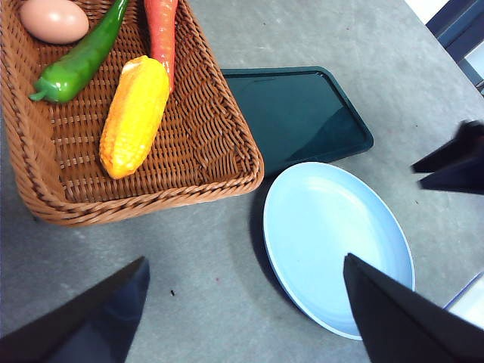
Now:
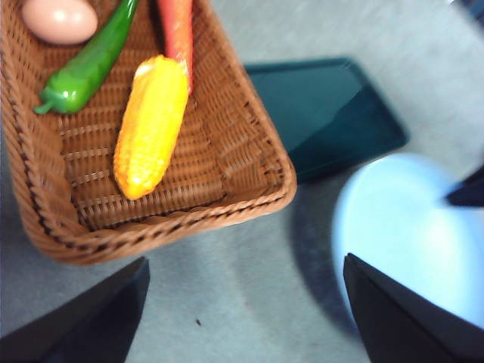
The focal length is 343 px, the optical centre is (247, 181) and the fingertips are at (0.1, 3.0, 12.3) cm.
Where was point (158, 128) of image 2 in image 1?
[141, 116]
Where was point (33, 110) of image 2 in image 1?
[28, 97]
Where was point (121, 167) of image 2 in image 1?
[106, 149]
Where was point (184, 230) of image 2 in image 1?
[161, 203]
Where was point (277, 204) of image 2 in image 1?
[245, 187]
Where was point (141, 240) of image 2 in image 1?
[121, 209]
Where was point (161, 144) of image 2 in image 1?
[144, 131]
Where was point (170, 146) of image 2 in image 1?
[151, 134]
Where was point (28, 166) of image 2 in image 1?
[24, 141]
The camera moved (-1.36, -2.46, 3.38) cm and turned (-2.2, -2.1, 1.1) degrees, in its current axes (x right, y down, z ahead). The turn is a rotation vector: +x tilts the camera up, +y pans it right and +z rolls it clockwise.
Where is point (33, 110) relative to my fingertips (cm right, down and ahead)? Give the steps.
Same point in image 1: (28, 97)
Lens distortion: small
Corrected for the turn = (28, 97) rotated by (2.2, 2.1, -1.1) degrees = (42, 89)
Disparity in y = 89 - 110 = -21 px
Pixels from centre = 89 - 181 = -92 px
Depth = (focal length × move down - pixels from centre × move ahead) / disparity = (343 × (-2.46) - (-92) × 3.38) / (-21) = (-843.78 - (-310.96)) / (-21) = -532.82 / (-21) = 25.4 cm
Right of the camera ≈ -15.7 cm
Down from the camera ≈ -5.2 cm
Offset = (right, down, depth) - fingertips = (-15.7, -5.2, 25.4) - (0.1, 3.0, 12.3) = (-15.8, -8.2, 13.1) cm
Between the fingers? no
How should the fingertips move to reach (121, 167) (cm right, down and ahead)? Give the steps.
Same point in image 1: (106, 149)
Lens distortion: small
Corrected for the turn = (106, 149) rotated by (2.2, 2.1, -1.1) degrees = (119, 139)
Disparity in y = 139 - 167 = -28 px
Pixels from centre = 139 - 181 = -42 px
Depth = (focal length × move down - pixels from centre × move ahead) / disparity = (343 × (-2.46) - (-42) × 3.38) / (-28) = (-843.78 - (-141.96)) / (-28) = -701.82 / (-28) = 25.1 cm
Right of the camera = (x - centre x) × depth / focal length = (121 - 247) × 25.1 / 343 = -9.2 cm
Down from the camera = (y - centre y) × depth / focal length = (167 - 181) × 25.1 / 343 = -1.0 cm
Offset = (right, down, depth) - fingertips = (-9.2, -1.0, 25.1) - (0.1, 3.0, 12.3) = (-9.3, -4.0, 12.8) cm
Between the fingers? no
